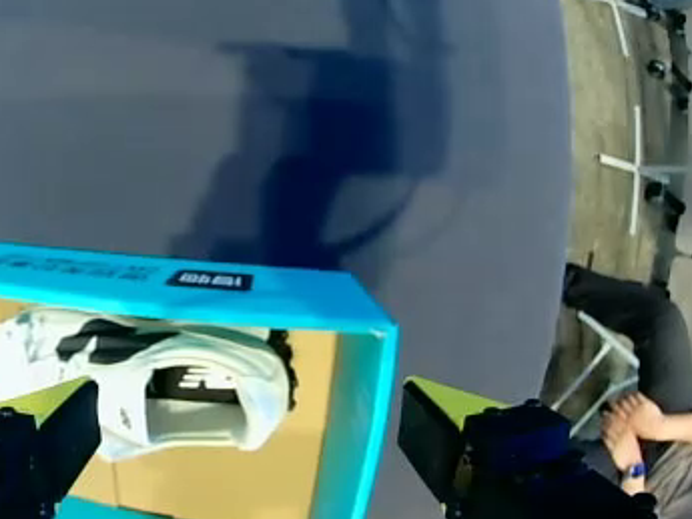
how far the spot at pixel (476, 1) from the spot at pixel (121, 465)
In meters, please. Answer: Roughly 0.591 meters.
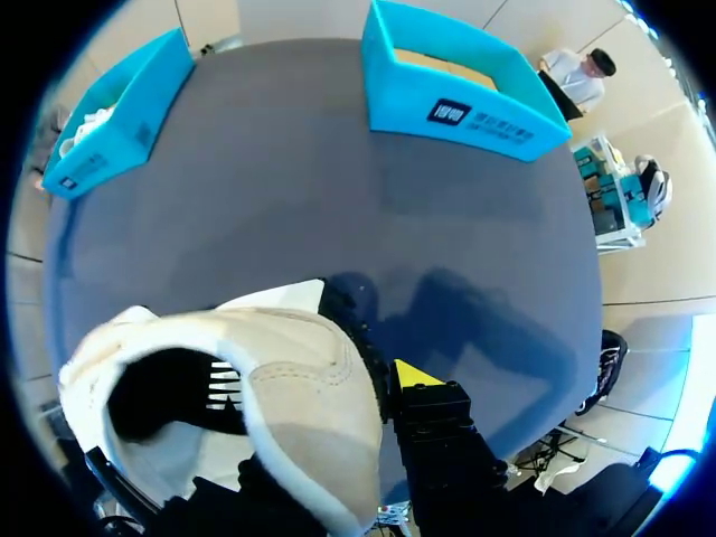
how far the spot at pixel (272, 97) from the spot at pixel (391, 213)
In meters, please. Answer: Roughly 0.295 meters.
